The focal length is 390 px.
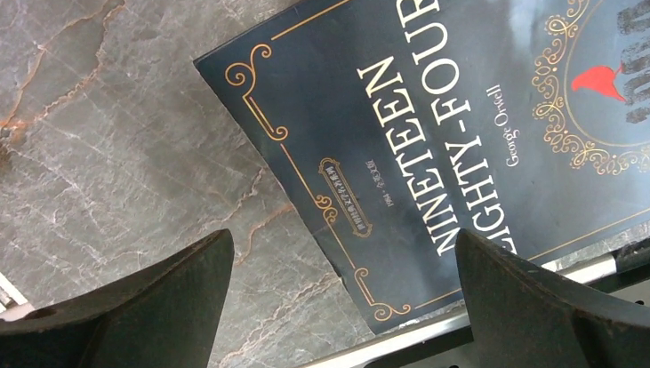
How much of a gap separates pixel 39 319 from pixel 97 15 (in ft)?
0.385

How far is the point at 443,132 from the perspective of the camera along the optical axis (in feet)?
0.461

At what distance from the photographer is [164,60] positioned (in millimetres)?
152

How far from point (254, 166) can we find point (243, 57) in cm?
5.4

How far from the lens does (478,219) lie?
15.8 cm

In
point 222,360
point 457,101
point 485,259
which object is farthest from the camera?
point 222,360

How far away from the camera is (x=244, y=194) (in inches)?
6.80

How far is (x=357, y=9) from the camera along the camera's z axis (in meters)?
0.121

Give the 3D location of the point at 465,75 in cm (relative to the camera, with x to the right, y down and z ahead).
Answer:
(4.9, -3.8, 13.1)

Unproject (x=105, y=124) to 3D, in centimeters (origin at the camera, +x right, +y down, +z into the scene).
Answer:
(-8.9, -2.4, 16.1)

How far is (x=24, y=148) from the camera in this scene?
16.5 cm

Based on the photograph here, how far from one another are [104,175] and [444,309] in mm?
175

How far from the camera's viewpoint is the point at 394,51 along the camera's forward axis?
0.127 m

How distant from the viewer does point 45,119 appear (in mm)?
161

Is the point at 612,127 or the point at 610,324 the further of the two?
the point at 612,127

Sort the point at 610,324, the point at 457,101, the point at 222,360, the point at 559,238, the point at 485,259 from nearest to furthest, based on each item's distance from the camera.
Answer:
the point at 610,324 < the point at 485,259 < the point at 457,101 < the point at 559,238 < the point at 222,360

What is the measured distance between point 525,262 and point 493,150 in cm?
5.5

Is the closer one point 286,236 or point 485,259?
point 485,259

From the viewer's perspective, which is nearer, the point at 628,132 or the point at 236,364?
the point at 628,132

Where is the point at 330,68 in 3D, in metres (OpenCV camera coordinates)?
(0.002, -0.038, 0.129)

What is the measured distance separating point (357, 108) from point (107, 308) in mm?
94

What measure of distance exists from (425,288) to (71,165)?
0.534 feet

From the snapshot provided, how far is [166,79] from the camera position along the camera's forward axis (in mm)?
155
